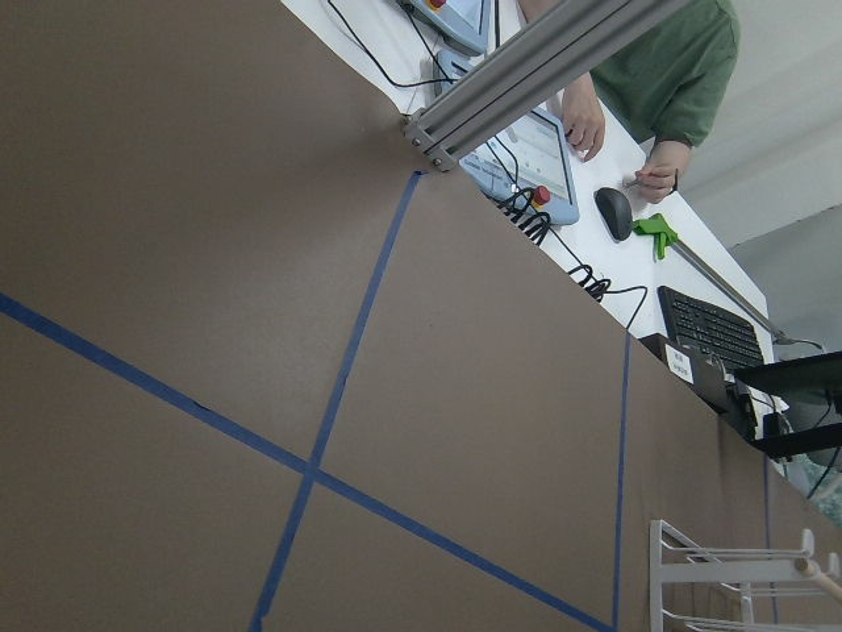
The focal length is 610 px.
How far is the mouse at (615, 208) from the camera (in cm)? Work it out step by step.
Actual size ≈ 10.1 cm
Endpoints: (605, 188), (628, 235)
Size in the image = sqrt((628 - 605)^2 + (235 - 188)^2) = 52 px
Distance = focal length * actual size / size in the image = 610 * 10.1 / 52 = 118.5 cm
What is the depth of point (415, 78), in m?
0.890
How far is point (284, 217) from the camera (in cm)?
51.8
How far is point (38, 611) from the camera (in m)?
0.323
